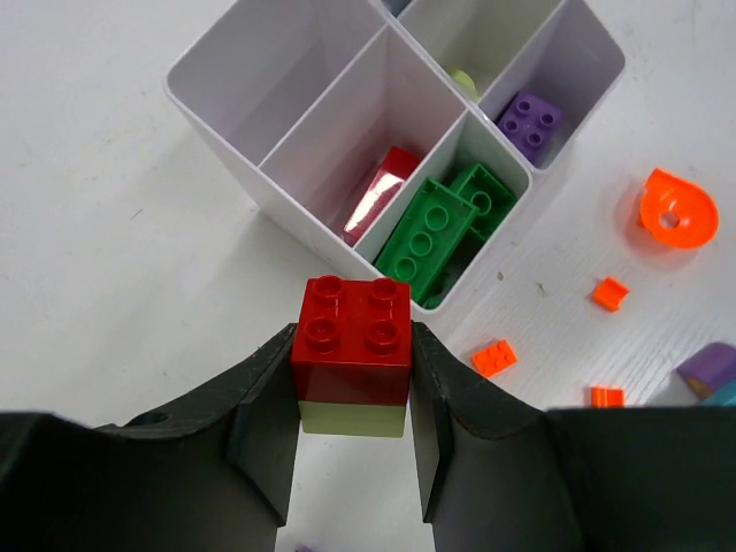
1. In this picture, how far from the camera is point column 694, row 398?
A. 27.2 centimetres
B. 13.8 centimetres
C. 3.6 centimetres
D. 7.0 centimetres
A
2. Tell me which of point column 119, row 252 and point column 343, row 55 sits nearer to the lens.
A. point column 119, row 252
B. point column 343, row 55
B
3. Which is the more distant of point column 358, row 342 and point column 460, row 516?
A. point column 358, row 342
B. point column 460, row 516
A
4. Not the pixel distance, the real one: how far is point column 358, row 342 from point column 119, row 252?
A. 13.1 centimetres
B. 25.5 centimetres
B
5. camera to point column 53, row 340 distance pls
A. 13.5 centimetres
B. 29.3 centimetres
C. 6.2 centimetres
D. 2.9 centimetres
B
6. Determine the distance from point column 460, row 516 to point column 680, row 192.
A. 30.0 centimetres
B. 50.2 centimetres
A
